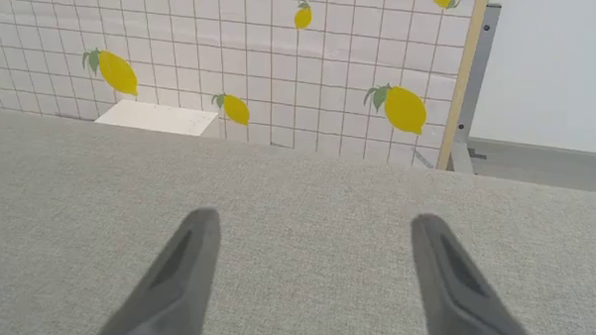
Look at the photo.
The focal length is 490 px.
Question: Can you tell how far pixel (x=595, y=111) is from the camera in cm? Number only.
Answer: 103.4

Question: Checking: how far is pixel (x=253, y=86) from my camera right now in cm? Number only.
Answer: 96.9

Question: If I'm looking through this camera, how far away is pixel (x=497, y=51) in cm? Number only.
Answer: 101.5

